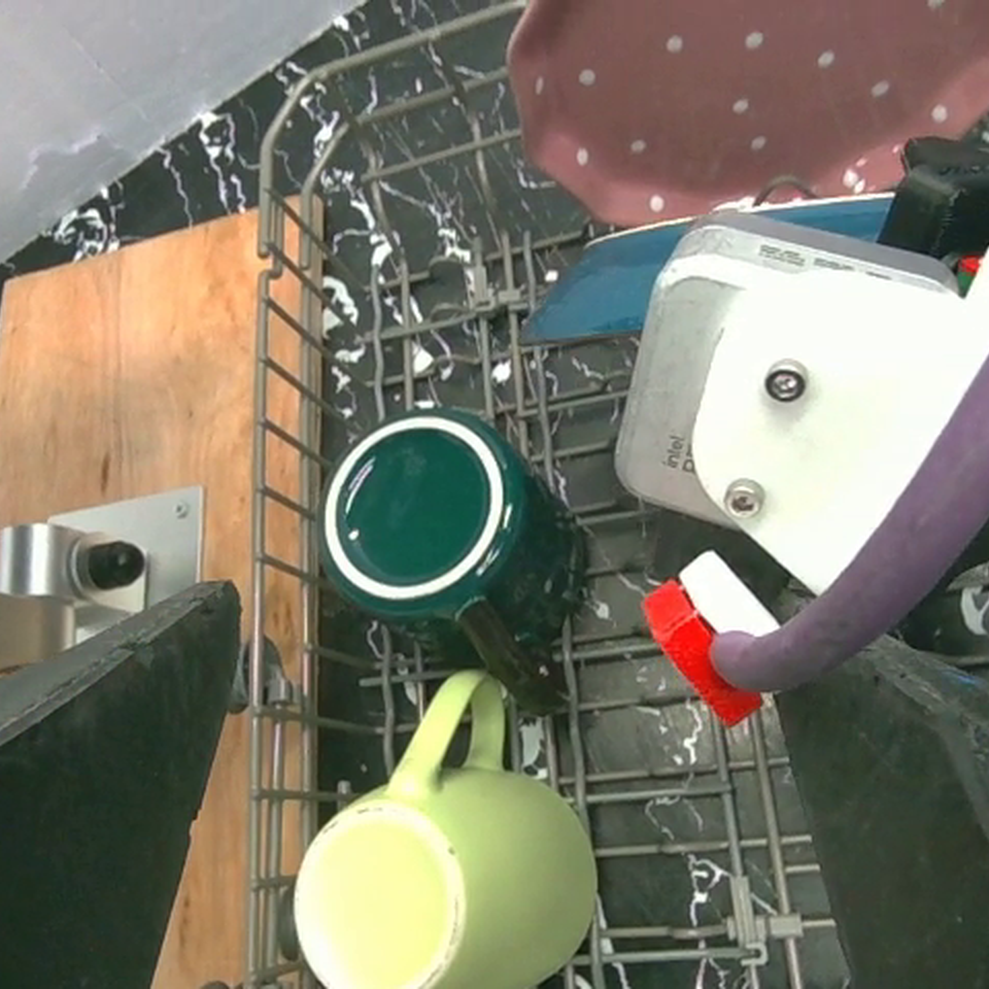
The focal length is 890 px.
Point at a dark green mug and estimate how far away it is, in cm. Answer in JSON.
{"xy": [454, 536], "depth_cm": 31.1}
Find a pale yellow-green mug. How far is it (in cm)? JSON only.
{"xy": [448, 870], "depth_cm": 25.7}
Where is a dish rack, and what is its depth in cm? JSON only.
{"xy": [404, 293], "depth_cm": 46.9}
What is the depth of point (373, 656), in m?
0.41
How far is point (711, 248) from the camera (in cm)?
12.7
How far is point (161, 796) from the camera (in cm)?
11.8
